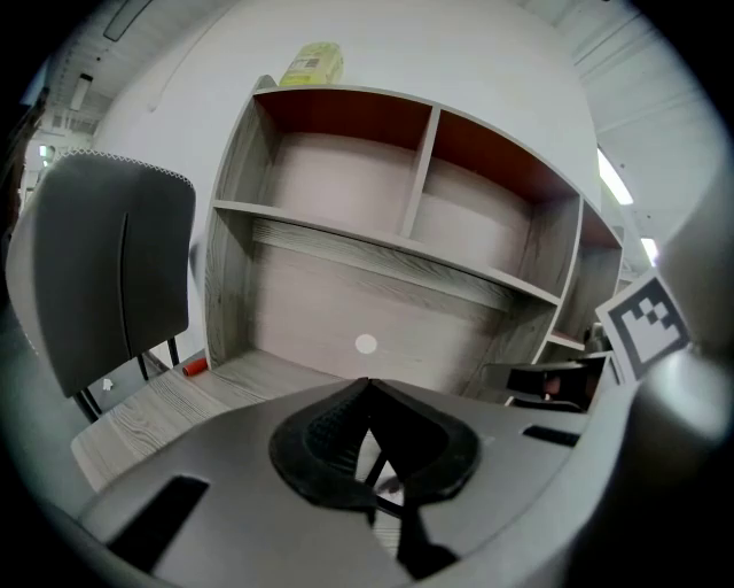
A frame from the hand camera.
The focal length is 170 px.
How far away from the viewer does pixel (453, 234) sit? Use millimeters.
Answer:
322
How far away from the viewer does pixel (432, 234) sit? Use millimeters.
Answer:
325
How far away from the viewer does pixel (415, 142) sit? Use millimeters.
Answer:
259
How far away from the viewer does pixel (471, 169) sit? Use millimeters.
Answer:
278
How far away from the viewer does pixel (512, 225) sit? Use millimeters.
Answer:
304
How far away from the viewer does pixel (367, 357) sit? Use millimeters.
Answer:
393
